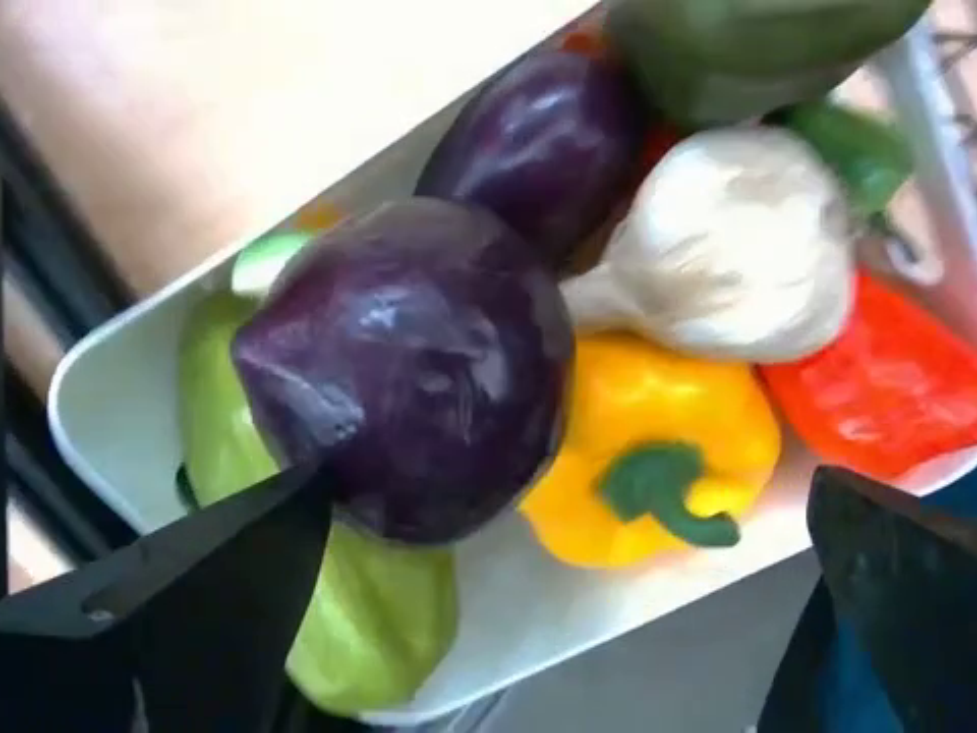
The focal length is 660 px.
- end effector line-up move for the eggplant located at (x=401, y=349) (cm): left: 2.3; up: 2.5
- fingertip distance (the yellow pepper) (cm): 5.7
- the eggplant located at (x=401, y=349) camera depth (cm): 9.9
